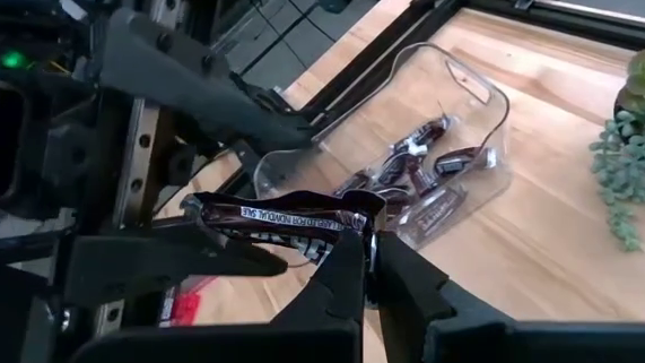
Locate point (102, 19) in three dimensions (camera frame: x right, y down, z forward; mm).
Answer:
(-81, -60, 139)

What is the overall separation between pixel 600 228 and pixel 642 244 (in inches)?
1.22

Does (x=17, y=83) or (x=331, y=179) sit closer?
(x=17, y=83)

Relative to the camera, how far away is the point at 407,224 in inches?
16.00

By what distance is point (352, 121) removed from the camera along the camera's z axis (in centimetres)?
56.1

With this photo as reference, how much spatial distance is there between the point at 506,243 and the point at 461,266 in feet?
0.159

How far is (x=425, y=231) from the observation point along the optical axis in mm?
396

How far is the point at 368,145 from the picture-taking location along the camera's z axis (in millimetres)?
516

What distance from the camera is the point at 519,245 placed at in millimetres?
339

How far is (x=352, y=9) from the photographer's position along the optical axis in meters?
2.382

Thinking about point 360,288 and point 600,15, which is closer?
point 360,288

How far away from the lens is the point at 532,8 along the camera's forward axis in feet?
1.525

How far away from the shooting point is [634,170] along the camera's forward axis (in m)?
0.277

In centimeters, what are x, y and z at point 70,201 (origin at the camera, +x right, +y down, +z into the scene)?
(-10.0, 0.8, 15.0)

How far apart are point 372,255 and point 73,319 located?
129 millimetres

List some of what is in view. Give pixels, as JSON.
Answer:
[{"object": "clear plastic tray", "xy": [469, 95]}]

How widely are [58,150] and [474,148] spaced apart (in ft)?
1.235

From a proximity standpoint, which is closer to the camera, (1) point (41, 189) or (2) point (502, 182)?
(1) point (41, 189)
